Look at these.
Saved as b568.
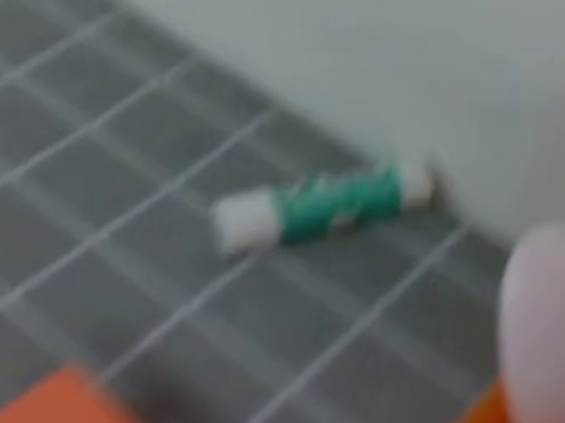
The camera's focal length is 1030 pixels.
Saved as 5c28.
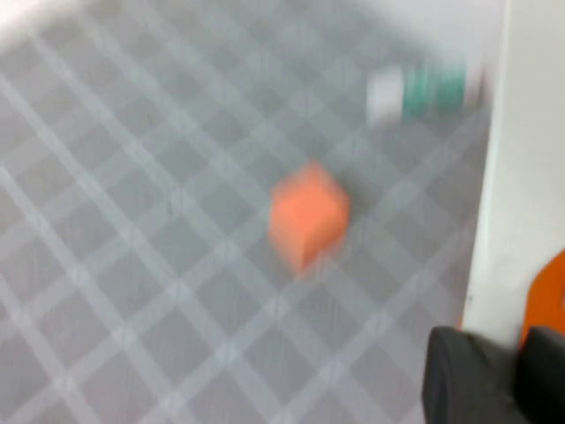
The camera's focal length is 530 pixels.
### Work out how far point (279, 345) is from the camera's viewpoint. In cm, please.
33.4 cm

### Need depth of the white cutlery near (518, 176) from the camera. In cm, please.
12.8 cm

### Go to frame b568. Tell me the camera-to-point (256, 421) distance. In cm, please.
32.7 cm

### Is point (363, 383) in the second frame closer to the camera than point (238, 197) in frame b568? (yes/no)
yes

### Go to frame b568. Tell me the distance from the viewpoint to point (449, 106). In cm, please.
37.1 cm

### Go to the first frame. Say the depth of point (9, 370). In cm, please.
34.0 cm

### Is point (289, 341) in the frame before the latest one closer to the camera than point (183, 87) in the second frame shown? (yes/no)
yes

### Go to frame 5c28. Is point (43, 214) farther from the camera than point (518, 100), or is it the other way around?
point (43, 214)

